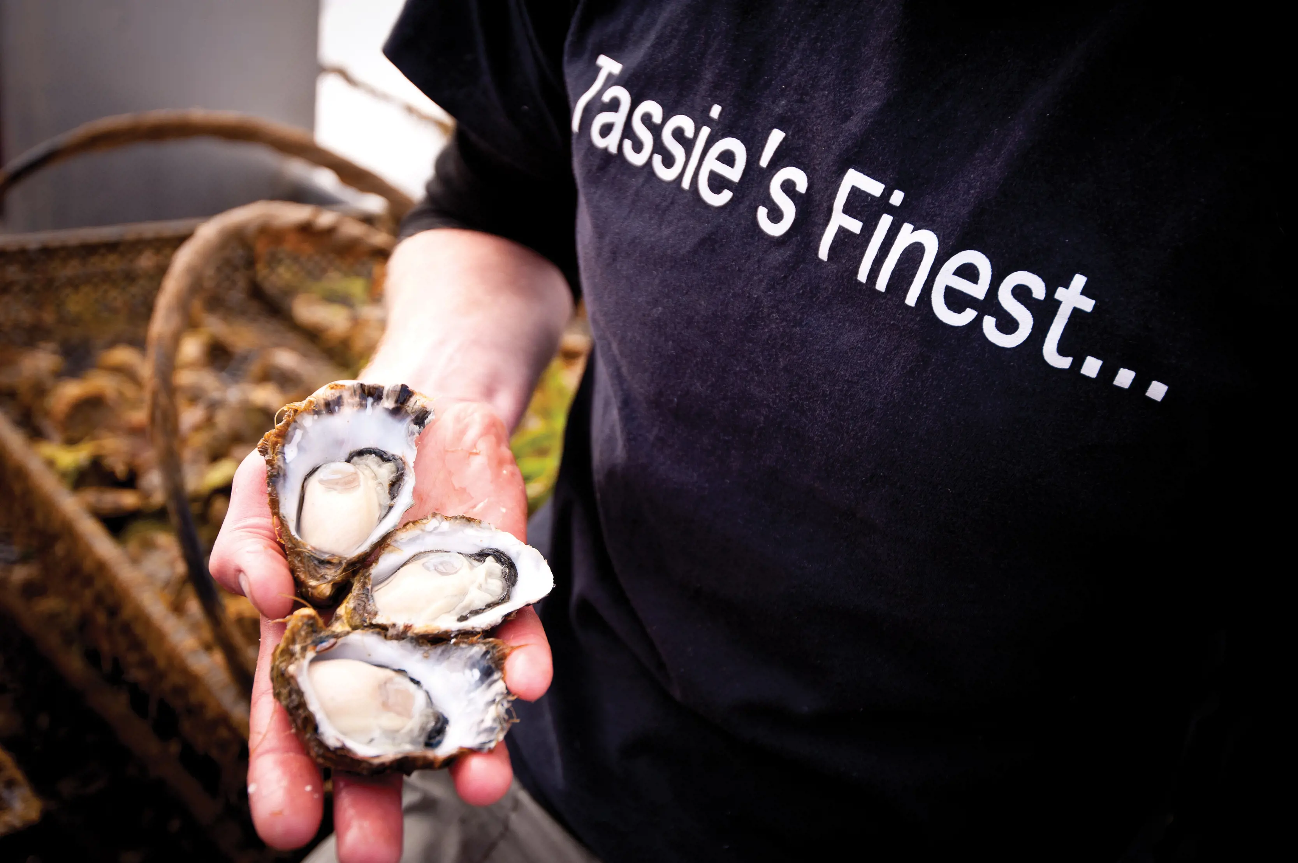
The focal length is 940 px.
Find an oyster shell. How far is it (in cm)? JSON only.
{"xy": [388, 695], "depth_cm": 32.1}
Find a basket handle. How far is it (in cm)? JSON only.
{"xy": [167, 345], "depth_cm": 51.2}
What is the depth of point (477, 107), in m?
0.381
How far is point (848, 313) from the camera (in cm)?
27.9
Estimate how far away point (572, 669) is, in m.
0.386
